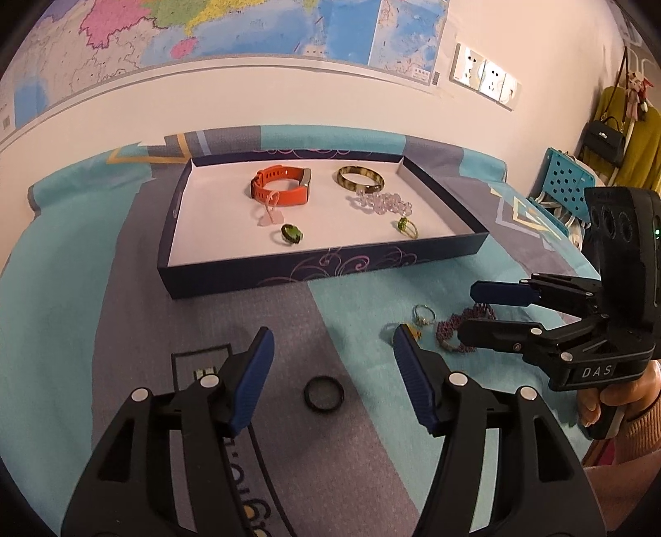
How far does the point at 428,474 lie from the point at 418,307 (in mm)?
122

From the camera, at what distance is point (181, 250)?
18.2 centimetres

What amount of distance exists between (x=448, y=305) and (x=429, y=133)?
1.294ft

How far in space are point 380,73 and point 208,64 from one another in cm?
26.4

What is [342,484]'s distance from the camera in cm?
9.3

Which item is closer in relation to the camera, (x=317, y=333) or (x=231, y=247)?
(x=317, y=333)

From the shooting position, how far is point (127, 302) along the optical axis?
0.140 m

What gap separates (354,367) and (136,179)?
37.5cm

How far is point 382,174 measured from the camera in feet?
1.120

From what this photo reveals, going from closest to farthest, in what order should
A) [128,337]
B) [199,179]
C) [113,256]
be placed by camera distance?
[128,337] < [113,256] < [199,179]

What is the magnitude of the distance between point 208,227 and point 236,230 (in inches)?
1.10

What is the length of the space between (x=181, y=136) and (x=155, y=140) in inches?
1.71

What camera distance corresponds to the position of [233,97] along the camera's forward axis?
11.01 inches

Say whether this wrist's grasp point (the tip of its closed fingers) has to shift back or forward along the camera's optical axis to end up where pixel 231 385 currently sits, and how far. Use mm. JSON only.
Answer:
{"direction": "back", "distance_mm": 57}

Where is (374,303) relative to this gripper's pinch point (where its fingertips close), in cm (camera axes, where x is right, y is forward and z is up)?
(3.1, 5.1, 0.7)

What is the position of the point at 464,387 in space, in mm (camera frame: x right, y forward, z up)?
(43, 68, -40)

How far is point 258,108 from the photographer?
306 mm

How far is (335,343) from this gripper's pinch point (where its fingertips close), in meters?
0.028

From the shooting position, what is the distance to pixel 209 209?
8.90 inches

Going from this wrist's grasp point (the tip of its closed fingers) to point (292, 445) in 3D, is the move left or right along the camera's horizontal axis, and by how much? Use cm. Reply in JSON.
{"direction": "left", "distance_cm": 2.0}

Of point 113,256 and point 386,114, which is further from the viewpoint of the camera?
point 386,114

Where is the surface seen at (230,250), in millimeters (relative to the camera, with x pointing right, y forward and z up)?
(-82, 192, 12)

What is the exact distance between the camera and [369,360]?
5.86 inches

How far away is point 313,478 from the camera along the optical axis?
93 mm

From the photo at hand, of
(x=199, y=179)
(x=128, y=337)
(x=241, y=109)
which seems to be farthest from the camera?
(x=241, y=109)

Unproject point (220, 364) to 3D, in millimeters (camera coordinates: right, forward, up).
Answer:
(-65, 130, -57)

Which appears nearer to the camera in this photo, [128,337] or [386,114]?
[128,337]
